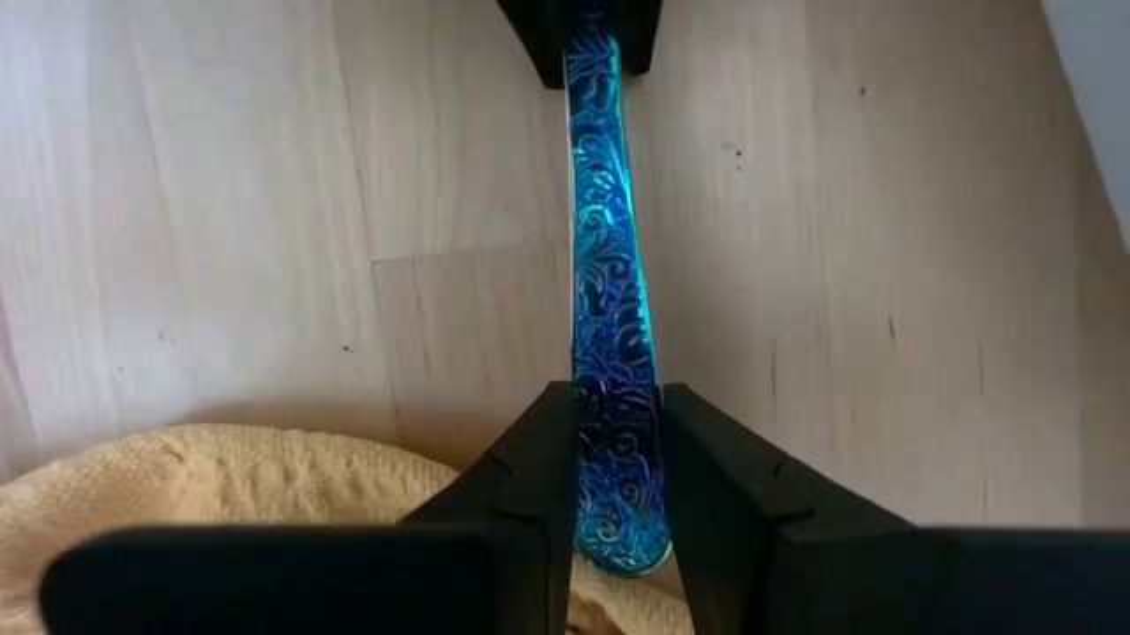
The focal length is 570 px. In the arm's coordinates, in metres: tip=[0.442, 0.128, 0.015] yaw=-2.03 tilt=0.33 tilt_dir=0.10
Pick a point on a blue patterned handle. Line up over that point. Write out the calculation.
Blue patterned handle: pixel (622, 521)
Where the gripper would land: (620, 414)
Offset right in the picture ~ 0.001 m
Offset up in the picture ~ -0.018 m
Picture right, in the arm's axes = (cos(yaw), sin(yaw)) = (cos(-2.03), sin(-2.03)) = (-0.443, -0.896)
Picture up, in the arm's axes = (-sin(yaw), cos(yaw)) = (0.896, -0.443)
Move = offset right * picture right + offset up * picture up = 0.001 * (-0.443, -0.896) + (-0.018) * (0.896, -0.443) = (-0.017, 0.007) m
Goal = tip + move = (0.442, 0.128) + (-0.017, 0.007) = (0.425, 0.135) m
Distance to move = sqrt((-0.017)**2 + 0.007**2) = 0.018 m
Lined up to begin with (within 0.02 m)? 0.018 < 0.02, so yes
